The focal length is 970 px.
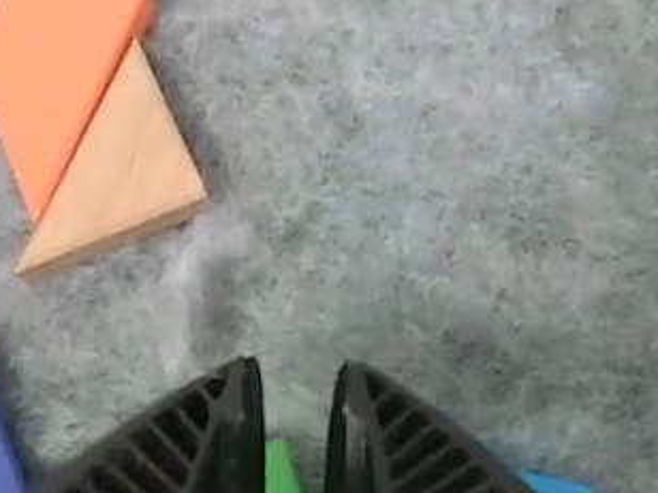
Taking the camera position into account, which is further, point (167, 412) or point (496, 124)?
point (496, 124)

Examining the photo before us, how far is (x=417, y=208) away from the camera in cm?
18.4

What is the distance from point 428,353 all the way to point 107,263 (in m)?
0.061

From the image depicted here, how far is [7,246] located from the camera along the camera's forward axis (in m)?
0.178

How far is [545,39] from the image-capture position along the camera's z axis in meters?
0.195

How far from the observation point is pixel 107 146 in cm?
17.6

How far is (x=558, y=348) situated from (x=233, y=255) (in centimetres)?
6.2

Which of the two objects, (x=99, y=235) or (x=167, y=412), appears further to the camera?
(x=99, y=235)

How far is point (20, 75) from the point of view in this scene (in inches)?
7.06

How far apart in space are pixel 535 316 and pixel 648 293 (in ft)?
0.071

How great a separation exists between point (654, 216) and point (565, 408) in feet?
0.135

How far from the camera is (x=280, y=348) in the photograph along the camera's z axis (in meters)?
0.176

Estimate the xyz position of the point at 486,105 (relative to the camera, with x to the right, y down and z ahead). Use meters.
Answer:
(0.031, -0.028, 0.190)

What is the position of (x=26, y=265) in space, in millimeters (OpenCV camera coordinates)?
(-54, 3, 171)

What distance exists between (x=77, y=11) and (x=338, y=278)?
0.071 metres

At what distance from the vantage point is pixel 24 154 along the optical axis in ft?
0.578

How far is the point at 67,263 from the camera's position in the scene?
0.175 meters

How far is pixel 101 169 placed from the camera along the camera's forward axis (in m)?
0.175

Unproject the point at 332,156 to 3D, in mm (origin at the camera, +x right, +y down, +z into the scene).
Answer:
(1, -17, 186)

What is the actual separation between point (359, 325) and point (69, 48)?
75 millimetres

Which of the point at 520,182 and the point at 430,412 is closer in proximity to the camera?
the point at 430,412
